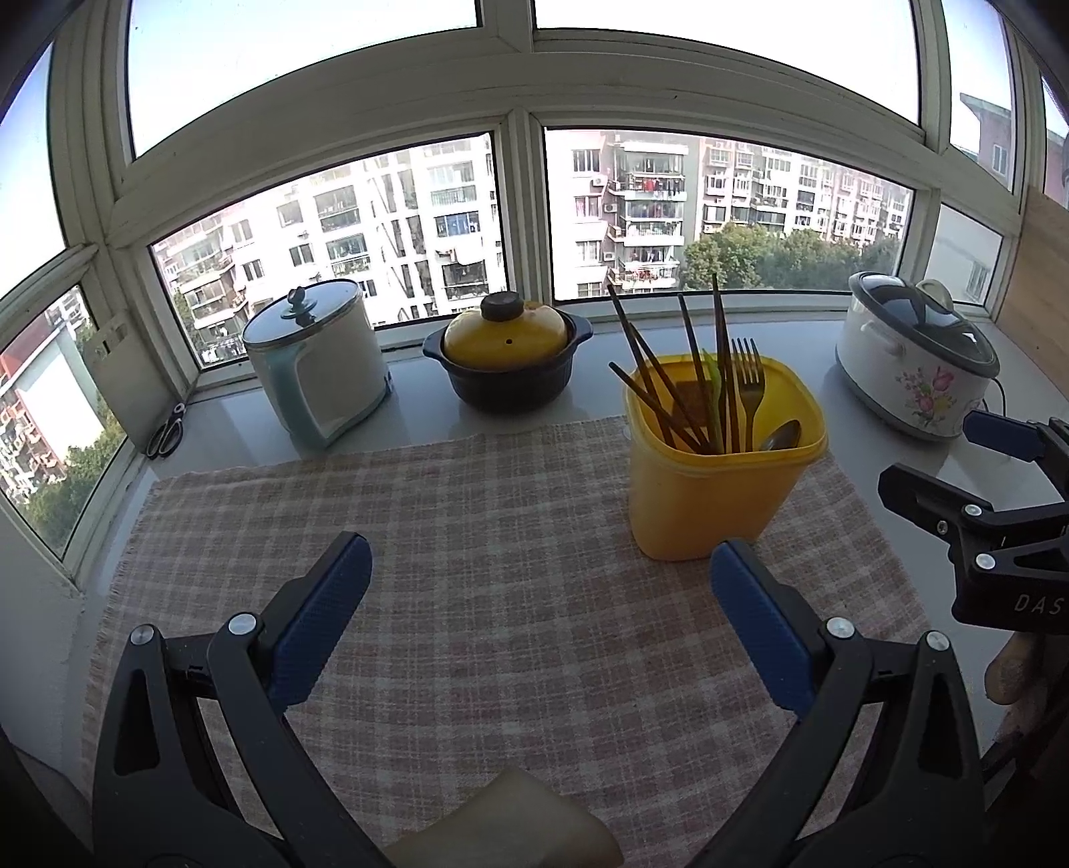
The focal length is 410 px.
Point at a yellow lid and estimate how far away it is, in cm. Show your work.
Location: (510, 332)
Endpoints: (445, 331), (566, 331)
Apparent span = 566 - 445 = 121 px
Real span ≈ 14.0 cm
Depth = focal length × real span / apparent span = 410 × 14.0 / 121 = 47.4 cm
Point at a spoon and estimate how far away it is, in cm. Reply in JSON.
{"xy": [785, 438], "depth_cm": 27.9}
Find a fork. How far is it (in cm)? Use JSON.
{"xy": [747, 393], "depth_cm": 29.9}
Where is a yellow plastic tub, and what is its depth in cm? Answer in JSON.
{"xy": [692, 501], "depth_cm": 25.4}
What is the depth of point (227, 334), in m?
0.59
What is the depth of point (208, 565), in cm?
32.8
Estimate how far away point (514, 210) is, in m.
0.51
